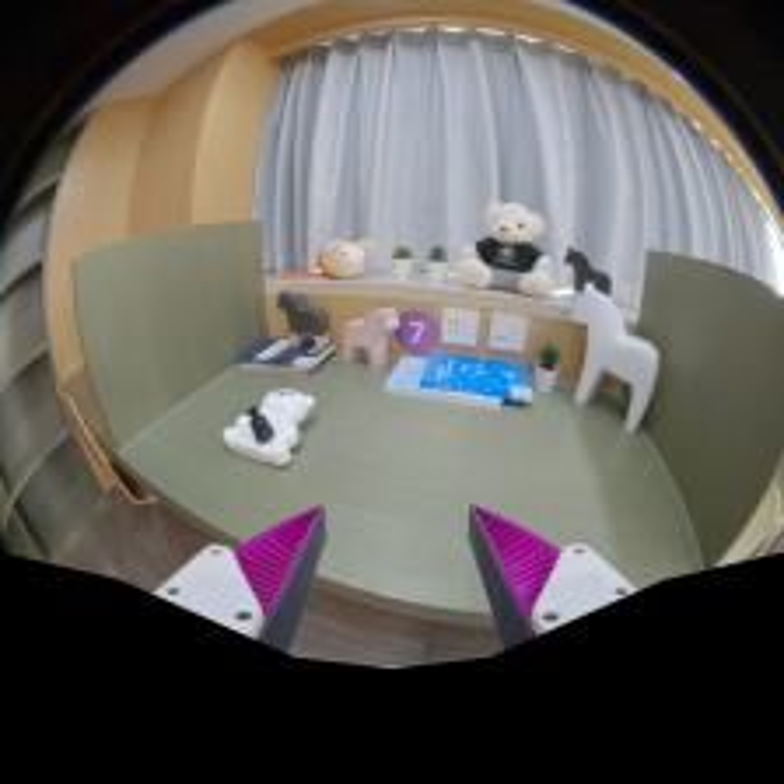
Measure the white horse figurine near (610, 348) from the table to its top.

22.7 cm.

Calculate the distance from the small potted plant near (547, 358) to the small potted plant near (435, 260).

37.7 cm.

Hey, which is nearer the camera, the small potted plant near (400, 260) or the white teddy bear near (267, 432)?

The white teddy bear.

